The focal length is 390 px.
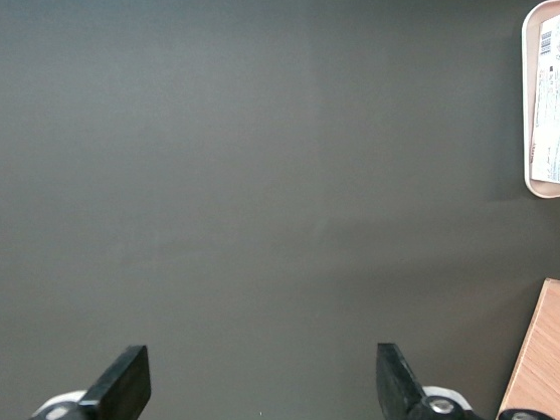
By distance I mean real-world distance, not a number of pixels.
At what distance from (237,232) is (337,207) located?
0.488 feet

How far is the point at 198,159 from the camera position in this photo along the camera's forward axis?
553 millimetres

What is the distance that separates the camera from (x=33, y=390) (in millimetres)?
626

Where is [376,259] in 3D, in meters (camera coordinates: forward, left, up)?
(0.572, -0.143, -0.074)

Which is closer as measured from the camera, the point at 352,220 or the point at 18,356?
the point at 352,220

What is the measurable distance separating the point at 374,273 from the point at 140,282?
1.159 feet

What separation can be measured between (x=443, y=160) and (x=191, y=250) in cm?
38.4

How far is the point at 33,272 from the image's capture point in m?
0.589

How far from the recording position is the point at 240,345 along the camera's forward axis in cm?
60.8

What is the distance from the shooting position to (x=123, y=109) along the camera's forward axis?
54.2 centimetres

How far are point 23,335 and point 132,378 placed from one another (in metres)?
0.614

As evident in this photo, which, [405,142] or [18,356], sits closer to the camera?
[405,142]

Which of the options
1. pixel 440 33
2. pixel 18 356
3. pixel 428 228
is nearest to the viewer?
pixel 440 33

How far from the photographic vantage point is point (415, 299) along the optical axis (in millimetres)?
584

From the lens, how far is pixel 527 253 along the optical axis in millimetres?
563

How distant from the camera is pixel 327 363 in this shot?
61.0 centimetres

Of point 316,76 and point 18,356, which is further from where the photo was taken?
point 18,356

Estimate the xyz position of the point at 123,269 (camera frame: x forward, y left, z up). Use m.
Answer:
(0.587, 0.235, -0.090)

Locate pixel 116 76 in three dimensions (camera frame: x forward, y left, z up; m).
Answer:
(0.534, 0.221, 0.180)

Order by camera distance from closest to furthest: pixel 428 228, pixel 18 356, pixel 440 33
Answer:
pixel 440 33
pixel 428 228
pixel 18 356

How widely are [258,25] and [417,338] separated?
20.07 inches

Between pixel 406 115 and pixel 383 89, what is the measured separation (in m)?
0.047

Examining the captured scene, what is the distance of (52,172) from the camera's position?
0.563m
